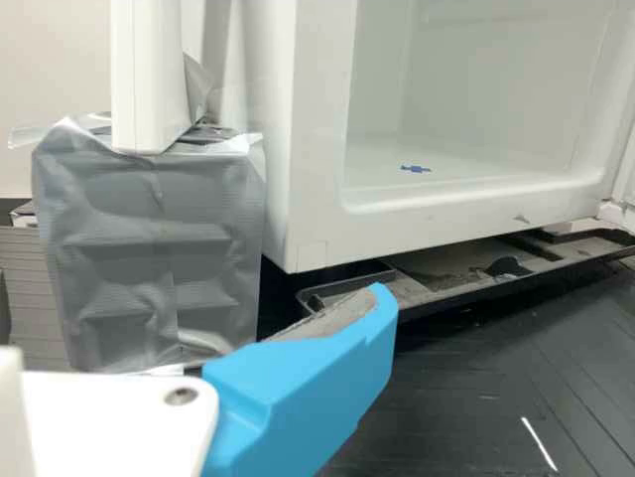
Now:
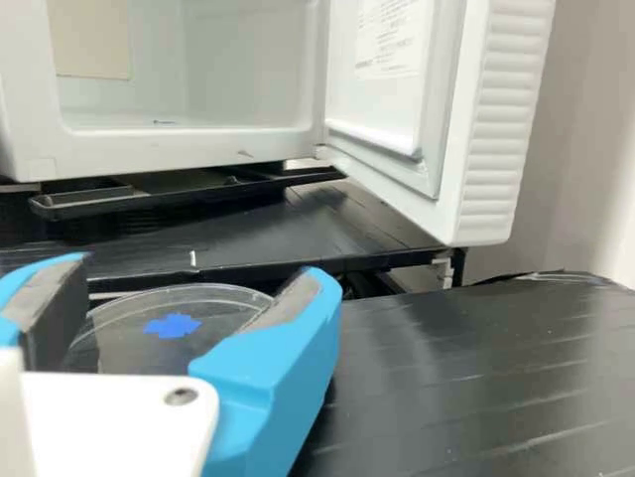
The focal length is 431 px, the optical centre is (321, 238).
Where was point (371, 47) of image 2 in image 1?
out of view
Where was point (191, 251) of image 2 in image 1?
[524, 415]
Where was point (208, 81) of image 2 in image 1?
[433, 103]
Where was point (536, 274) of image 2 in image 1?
out of view
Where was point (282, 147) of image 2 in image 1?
[562, 207]
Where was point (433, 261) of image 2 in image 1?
out of view
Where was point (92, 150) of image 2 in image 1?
[366, 229]
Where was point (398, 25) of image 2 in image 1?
out of view
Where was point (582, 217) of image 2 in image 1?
out of view
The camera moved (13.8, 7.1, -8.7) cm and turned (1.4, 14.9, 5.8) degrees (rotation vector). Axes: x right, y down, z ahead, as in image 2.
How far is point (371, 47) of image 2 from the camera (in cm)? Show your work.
In image 1: out of view, so can't triangulate
Estimated depth ≈ 34.2 cm
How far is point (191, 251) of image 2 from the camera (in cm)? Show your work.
In image 1: (524, 415)
Lens distortion: small
With the camera's turn undone = (524, 415) rotated by (-1.4, -14.9, -5.8) degrees = (416, 397)
Parallax in x = 416 − 191 = 225 px
Pixels from centre = 416 − 321 = 95 px
Depth = (focal length × move right − pixels from centre × move ahead) / parallax = (431 × 13.8 − 95 × (-8.7)) / 225 = (5947.8 − (-826.5)) / 225 = 6774.3 / 225 = 30.1 cm
